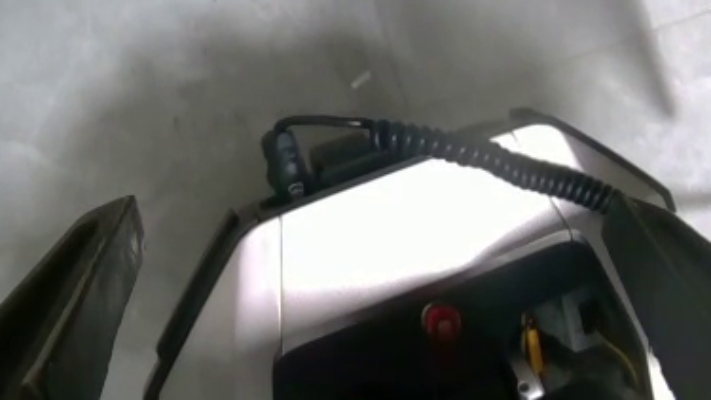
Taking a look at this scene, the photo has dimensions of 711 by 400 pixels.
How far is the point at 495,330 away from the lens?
0.490 metres

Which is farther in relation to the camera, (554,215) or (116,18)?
(116,18)

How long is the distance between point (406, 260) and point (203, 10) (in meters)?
0.332

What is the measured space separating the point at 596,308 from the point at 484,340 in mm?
108

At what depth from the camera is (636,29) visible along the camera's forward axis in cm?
72.4

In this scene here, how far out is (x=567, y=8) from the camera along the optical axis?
700 mm

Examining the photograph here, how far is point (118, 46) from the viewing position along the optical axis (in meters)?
0.595

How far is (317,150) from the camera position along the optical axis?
1.518 feet

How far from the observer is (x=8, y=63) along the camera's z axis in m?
0.572

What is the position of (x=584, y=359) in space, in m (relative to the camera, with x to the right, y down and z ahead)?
(0.198, 0.138, 0.537)

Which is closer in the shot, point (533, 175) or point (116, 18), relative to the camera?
point (533, 175)

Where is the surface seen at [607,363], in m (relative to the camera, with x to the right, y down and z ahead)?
(0.213, 0.139, 0.525)

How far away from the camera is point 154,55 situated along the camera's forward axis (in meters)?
0.604

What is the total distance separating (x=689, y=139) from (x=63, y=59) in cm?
70.5

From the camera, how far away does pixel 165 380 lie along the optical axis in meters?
0.442

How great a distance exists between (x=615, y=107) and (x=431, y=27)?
9.55 inches

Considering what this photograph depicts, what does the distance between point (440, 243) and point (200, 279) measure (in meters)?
0.174

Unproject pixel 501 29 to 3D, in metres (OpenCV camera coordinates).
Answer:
(0.155, -0.181, 0.686)

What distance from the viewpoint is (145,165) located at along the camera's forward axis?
0.620m

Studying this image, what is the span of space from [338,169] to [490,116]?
12.16 inches

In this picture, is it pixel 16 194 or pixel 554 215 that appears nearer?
pixel 554 215
